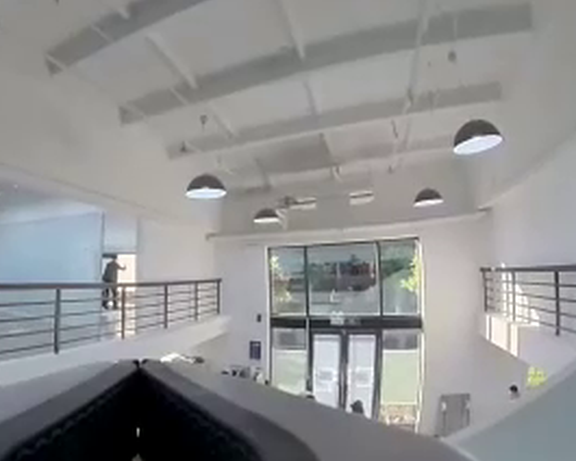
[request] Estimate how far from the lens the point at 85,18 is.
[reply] 1.92 m
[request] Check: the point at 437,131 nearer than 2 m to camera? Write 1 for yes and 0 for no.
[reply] 0
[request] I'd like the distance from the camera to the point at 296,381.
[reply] 6.12 m
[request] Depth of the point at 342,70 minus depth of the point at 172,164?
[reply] -1.35 m
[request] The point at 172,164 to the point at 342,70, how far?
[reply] 2.71 m
